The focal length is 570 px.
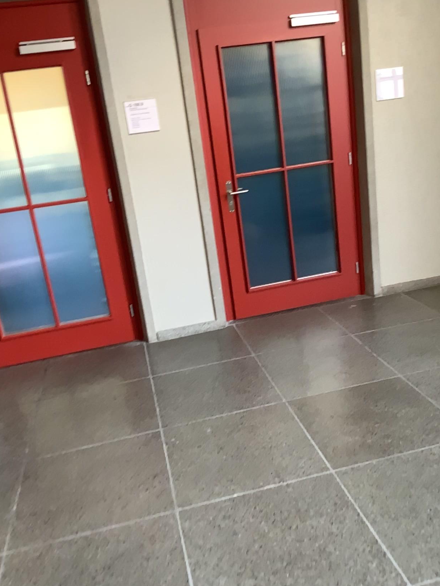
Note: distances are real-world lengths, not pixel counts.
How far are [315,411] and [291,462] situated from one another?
0.46 metres

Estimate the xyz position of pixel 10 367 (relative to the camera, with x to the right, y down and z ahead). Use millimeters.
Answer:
(-1486, 531, 4136)

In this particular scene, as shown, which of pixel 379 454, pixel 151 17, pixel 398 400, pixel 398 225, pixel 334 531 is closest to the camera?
pixel 334 531

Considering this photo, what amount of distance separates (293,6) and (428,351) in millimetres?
2512

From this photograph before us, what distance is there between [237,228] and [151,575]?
2.67m

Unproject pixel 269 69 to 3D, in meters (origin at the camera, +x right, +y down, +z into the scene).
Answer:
(0.35, -1.59, 4.01)

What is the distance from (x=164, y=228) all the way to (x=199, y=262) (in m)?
0.37

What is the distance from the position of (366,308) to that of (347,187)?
94 centimetres

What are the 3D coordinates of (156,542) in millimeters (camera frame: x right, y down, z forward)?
(-245, 961, 2242)

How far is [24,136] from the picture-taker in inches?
150

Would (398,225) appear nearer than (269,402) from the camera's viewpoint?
No

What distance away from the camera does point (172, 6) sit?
3719 mm

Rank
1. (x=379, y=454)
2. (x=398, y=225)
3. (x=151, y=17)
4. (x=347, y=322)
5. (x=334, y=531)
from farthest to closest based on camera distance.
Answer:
(x=398, y=225), (x=347, y=322), (x=151, y=17), (x=379, y=454), (x=334, y=531)

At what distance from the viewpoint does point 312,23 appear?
398cm

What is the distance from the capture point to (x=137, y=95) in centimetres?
381

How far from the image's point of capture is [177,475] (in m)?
2.64

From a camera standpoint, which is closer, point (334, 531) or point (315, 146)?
point (334, 531)

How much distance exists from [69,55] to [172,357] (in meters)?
2.11

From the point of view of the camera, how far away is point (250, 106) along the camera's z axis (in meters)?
4.07

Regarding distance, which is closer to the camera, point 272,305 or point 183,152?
point 183,152

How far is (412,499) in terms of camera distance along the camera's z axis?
7.46 feet

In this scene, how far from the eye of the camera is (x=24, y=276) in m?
4.05

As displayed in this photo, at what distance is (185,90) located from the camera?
3.90 m
